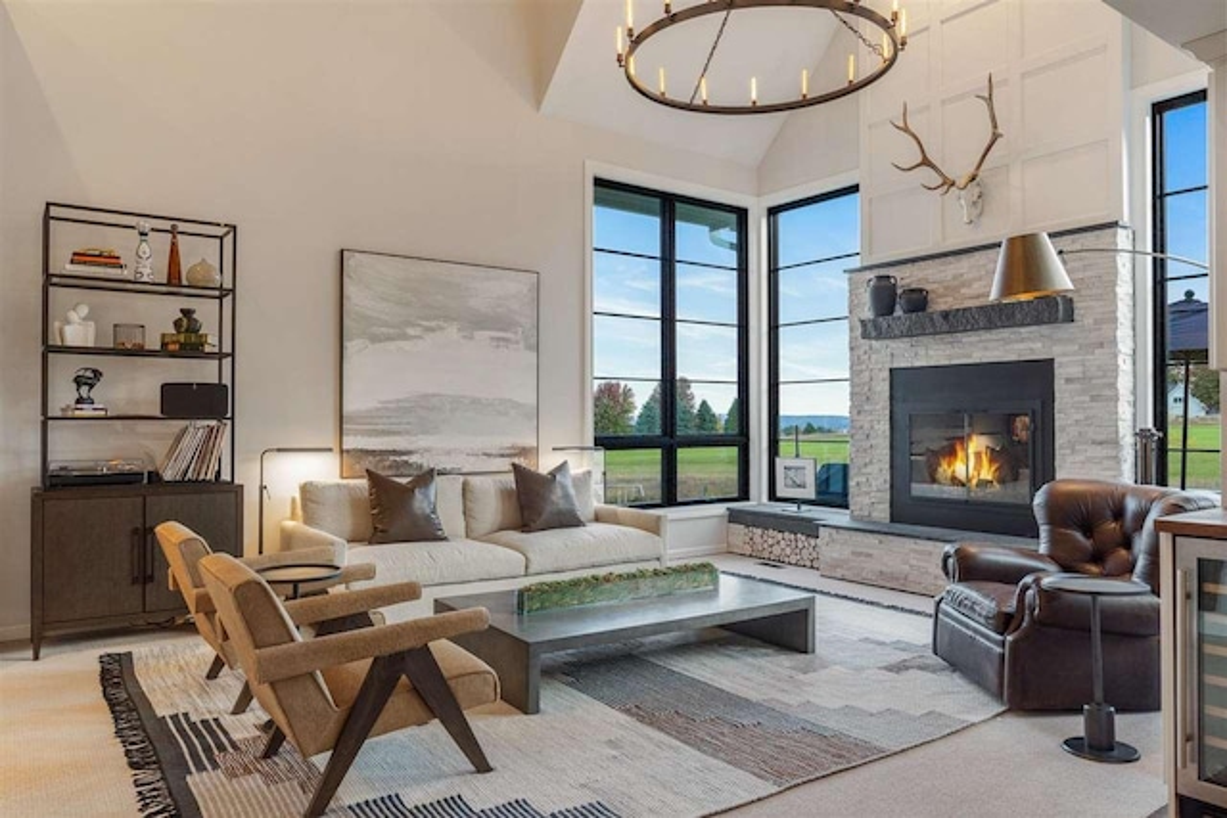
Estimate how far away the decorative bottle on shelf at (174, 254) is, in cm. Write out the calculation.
Opposite edges: (175, 223), (174, 286)
True size ≈ 36.3 cm
Size in pixels = sqrt((175 - 174)^2 + (286 - 223)^2) = 63 px
Focal length ≈ 850 px
Depth = focal length * true size / size in pixels = 850 * 36.3 / 63 = 489.8 cm
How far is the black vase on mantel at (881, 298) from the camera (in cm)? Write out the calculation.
Opposite edges: (883, 274), (883, 317)
True size ≈ 32.8 cm
Size in pixels = 317 - 274 = 43 px
Depth = focal length * true size / size in pixels = 850 * 32.8 / 43 = 648.4 cm
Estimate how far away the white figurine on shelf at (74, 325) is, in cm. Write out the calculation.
Opposite edges: (78, 304), (78, 347)
True size ≈ 23.8 cm
Size in pixels = 347 - 304 = 43 px
Depth = focal length * true size / size in pixels = 850 * 23.8 / 43 = 470.5 cm
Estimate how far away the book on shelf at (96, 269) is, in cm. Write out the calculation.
Opposite edges: (63, 267), (128, 273)
True size ≈ 36.1 cm
Size in pixels = sqrt((128 - 63)^2 + (273 - 267)^2) = 65 px
Depth = focal length * true size / size in pixels = 850 * 36.1 / 65 = 472.1 cm
